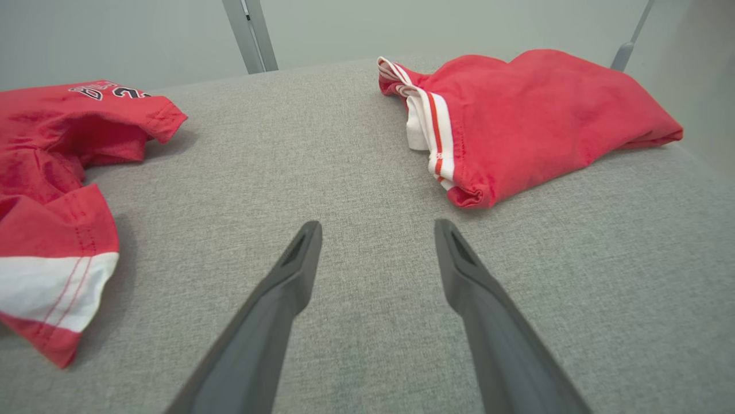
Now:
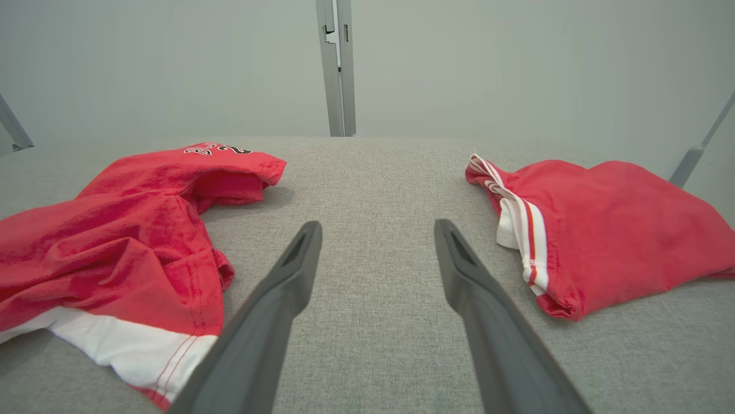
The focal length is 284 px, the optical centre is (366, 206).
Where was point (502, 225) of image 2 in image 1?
[410, 126]
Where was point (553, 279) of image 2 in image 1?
[459, 167]
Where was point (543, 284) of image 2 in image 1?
[449, 174]
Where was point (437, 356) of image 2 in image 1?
[342, 273]
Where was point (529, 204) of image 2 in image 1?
[434, 95]
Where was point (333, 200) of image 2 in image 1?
[229, 136]
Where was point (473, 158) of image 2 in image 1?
[381, 64]
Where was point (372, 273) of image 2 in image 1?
[270, 203]
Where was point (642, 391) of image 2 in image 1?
[561, 267]
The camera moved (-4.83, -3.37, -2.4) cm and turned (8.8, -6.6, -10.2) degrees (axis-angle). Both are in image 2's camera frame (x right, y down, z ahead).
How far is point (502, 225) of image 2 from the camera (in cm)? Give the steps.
Match in image 1: (410, 126)
Lens distortion: small
Without the rotation = (410, 126) rotated by (-8.8, 6.6, 10.2) degrees = (452, 182)
Shift in x = 452 − 502 = -50 px
Pixels from centre = 452 − 366 = 86 px
Depth = (focal length × move right − pixels from centre × move ahead) / shift = (284 × (-4.83) − 86 × (-2.4)) / (-50) = (-1371.72 − (-206.4)) / (-50) = -1165.32 / (-50) = 23.3 cm
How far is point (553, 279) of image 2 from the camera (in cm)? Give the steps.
Match in image 1: (459, 167)
Lens distortion: small
Without the rotation = (459, 167) rotated by (-8.8, 6.6, 10.2) degrees = (498, 231)
Shift in x = 498 − 553 = -55 px
Pixels from centre = 498 − 366 = 132 px
Depth = (focal length × move right − pixels from centre × move ahead) / shift = (284 × (-4.83) − 132 × (-2.4)) / (-55) = (-1371.72 − (-316.8)) / (-55) = -1054.92 / (-55) = 19.2 cm
